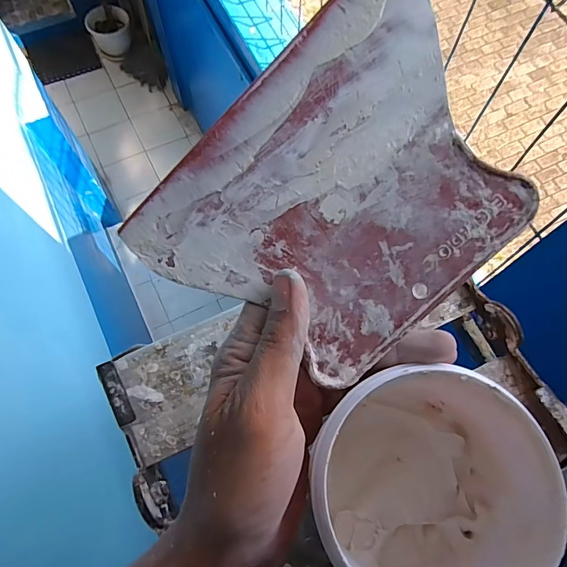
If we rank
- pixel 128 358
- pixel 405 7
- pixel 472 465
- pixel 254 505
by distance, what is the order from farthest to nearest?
1. pixel 128 358
2. pixel 472 465
3. pixel 405 7
4. pixel 254 505

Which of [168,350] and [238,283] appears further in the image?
[168,350]

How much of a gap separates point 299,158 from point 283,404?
11.0cm

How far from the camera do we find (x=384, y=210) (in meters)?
0.188

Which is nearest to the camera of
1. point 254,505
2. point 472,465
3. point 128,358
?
point 254,505

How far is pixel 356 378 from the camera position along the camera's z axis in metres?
0.193

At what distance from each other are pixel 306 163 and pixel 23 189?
5.734ft

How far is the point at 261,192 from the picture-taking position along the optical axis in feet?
0.630

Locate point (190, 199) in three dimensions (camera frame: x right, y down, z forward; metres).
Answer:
(-0.043, -0.038, 0.197)

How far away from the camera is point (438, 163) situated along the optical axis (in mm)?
185

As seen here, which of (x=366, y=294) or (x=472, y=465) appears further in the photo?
(x=472, y=465)

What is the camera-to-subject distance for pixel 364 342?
0.632ft

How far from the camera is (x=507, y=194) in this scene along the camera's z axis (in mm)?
183

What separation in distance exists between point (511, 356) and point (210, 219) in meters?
0.240

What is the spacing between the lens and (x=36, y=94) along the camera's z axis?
5.912 feet

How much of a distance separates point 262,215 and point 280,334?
0.057 metres

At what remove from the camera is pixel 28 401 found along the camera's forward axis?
0.827m

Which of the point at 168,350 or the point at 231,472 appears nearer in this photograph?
the point at 231,472

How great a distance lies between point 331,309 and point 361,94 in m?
0.096

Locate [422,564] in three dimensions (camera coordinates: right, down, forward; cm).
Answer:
(8.2, 16.7, 22.3)

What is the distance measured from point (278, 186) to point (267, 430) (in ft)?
0.355

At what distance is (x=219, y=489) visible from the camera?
6.12 inches

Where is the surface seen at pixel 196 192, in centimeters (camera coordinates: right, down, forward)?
(-4.1, -4.1, 19.6)
